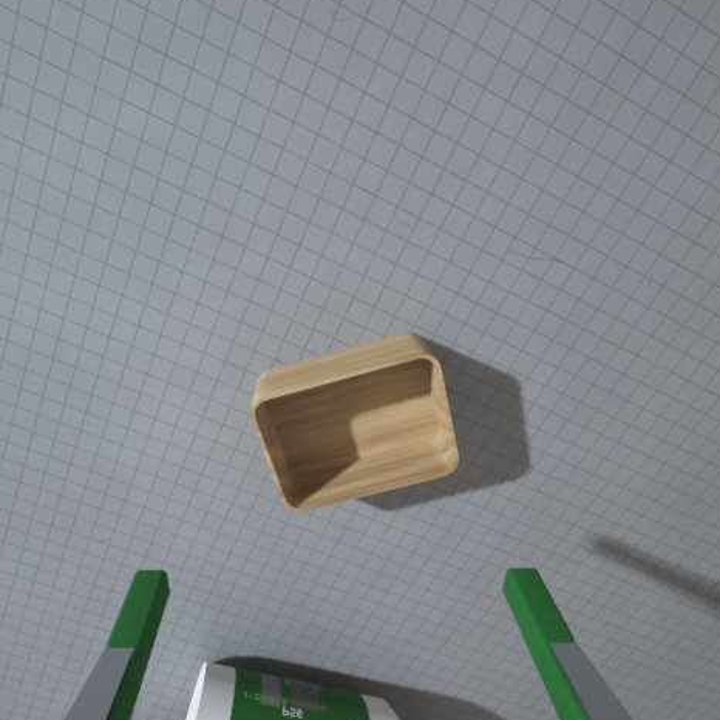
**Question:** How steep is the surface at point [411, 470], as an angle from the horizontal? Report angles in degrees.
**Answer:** 90

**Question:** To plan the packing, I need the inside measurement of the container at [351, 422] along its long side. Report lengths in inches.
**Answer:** 3

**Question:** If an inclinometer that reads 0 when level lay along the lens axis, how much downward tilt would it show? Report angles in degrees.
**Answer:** 71

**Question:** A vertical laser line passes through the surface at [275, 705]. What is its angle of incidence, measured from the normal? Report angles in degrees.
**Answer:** 88

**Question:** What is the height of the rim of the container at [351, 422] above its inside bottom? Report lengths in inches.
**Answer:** 1

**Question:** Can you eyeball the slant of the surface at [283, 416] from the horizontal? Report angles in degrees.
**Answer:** 0

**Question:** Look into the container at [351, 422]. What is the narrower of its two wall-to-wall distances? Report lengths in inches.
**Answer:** 2

